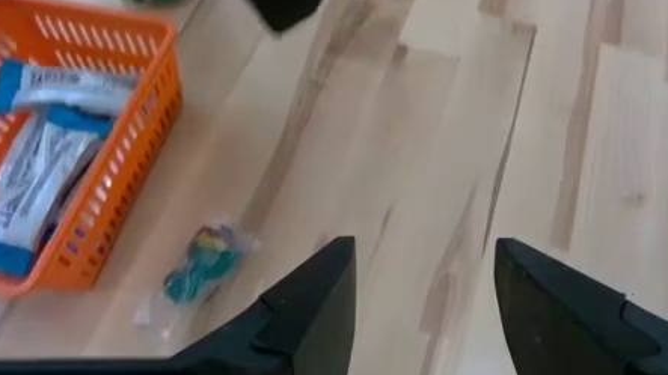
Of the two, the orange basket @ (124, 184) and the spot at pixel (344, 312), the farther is the orange basket @ (124, 184).
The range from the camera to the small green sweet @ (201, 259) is 25.6 cm.
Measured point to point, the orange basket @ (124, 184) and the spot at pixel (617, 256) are 26.4 cm apart.
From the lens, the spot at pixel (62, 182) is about 26.4 cm away.
